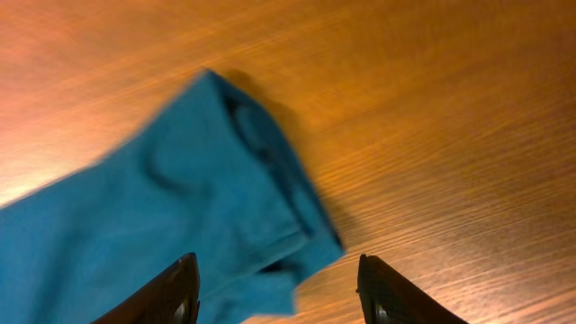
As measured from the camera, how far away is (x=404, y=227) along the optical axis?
211 millimetres

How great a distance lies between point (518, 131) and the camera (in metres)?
0.210

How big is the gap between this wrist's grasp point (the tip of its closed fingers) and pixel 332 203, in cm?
12.5

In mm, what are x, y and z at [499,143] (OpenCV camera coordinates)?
(156, -13, 210)

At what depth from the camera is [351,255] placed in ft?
0.696

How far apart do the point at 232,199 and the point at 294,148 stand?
5.9 centimetres

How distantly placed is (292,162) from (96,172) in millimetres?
152

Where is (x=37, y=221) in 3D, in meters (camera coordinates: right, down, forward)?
(-0.194, 0.047, 0.226)

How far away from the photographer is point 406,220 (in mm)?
211

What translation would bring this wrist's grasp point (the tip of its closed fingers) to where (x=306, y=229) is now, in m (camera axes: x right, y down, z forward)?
(0.016, 0.015, 0.118)

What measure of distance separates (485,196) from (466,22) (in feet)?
0.427

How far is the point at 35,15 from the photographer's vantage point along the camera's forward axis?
0.777 feet

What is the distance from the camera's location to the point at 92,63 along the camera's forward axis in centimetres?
23.2

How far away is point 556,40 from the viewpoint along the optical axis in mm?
212

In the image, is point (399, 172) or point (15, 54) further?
point (15, 54)

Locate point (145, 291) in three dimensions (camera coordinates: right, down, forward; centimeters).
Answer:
(-3.2, 3.0, 6.7)

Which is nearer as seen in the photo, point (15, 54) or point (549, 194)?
point (549, 194)

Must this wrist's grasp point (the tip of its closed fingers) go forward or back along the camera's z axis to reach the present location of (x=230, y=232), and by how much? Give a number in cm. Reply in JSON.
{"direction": "forward", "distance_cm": 12.0}

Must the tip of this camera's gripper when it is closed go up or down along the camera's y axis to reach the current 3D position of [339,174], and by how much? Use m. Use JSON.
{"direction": "up", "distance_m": 0.025}

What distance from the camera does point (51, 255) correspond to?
22.3cm

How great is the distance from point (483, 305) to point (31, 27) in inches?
16.07

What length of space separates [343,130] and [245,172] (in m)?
0.079

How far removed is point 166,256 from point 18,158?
0.146 m

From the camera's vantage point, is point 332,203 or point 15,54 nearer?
point 332,203

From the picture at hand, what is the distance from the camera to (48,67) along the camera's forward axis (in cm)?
23.4
